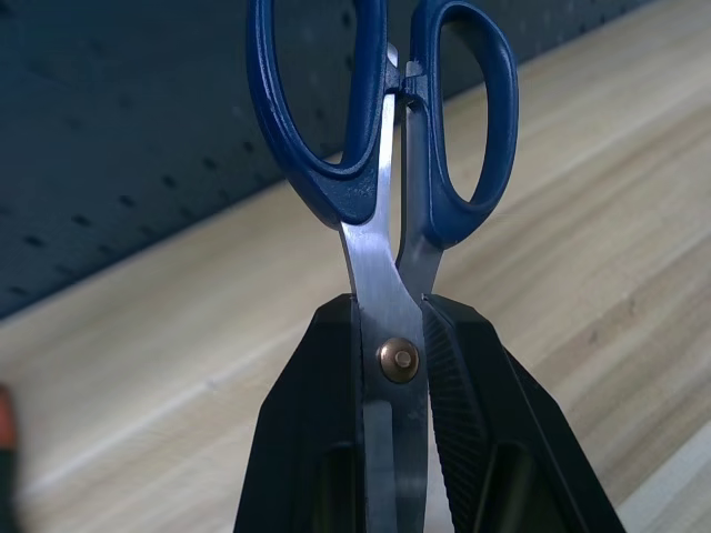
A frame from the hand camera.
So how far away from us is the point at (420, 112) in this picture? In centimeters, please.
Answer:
It's roughly 10.9 centimeters from the lens.
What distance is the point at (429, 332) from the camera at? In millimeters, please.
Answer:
It's 90 millimeters away.
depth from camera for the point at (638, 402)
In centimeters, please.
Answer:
Approximately 18.4 centimeters.
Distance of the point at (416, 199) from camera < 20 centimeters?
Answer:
Yes
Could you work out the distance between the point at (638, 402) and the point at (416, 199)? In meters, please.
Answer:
My estimate is 0.151 meters.
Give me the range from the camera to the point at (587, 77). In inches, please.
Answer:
Estimated at 12.4 inches.
